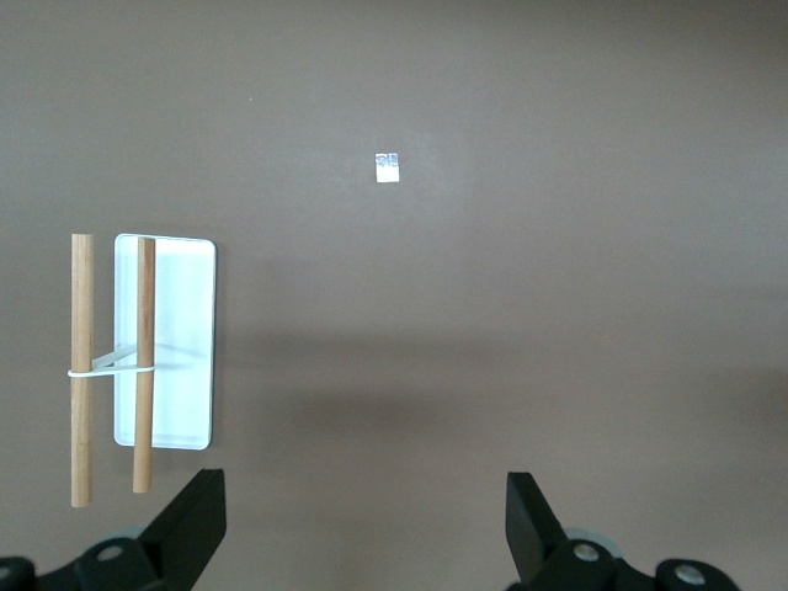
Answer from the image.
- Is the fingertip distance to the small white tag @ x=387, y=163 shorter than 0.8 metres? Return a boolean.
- True
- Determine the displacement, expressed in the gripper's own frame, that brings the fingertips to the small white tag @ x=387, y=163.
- Left 0.002 metres, up 0.180 metres, forward 0.370 metres
